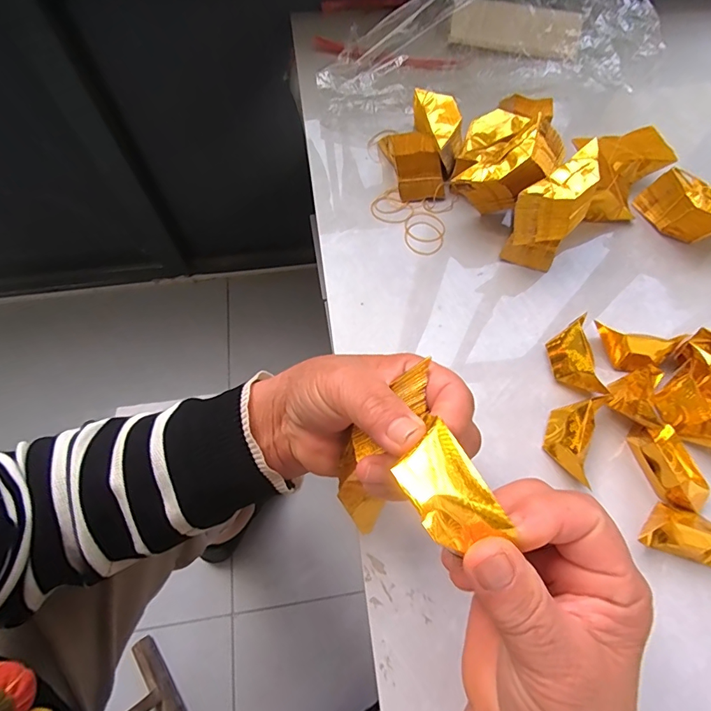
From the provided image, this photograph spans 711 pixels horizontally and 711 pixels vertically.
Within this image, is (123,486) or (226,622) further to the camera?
(226,622)

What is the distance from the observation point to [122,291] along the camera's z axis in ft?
3.240

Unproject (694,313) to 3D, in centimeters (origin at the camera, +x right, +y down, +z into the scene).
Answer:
(30.1, -3.8, 38.0)

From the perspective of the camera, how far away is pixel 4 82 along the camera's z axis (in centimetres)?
61.1

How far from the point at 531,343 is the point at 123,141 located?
2.543ft

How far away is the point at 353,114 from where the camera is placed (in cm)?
47.5

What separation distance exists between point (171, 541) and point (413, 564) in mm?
162

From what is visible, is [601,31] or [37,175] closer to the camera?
[601,31]

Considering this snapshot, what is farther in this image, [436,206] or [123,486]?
[436,206]

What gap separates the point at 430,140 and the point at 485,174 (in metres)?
0.084

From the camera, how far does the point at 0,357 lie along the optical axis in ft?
3.251

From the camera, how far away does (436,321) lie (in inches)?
14.72

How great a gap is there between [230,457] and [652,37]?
59.7 centimetres

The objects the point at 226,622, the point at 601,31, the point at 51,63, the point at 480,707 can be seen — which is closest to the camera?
the point at 480,707

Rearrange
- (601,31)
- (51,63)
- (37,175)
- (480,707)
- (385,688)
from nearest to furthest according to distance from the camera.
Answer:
(480,707) → (385,688) → (601,31) → (51,63) → (37,175)

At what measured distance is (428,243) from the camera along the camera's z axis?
41.2 centimetres

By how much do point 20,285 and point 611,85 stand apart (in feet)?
3.903

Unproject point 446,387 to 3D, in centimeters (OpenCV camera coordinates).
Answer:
(4.5, 1.5, 21.3)

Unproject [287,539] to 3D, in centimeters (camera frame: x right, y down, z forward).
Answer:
(-12.1, 32.5, 78.3)

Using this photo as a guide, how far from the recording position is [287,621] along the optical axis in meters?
0.741

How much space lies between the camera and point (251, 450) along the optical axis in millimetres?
265

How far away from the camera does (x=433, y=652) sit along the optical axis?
27.4 centimetres

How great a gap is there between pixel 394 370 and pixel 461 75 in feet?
1.508
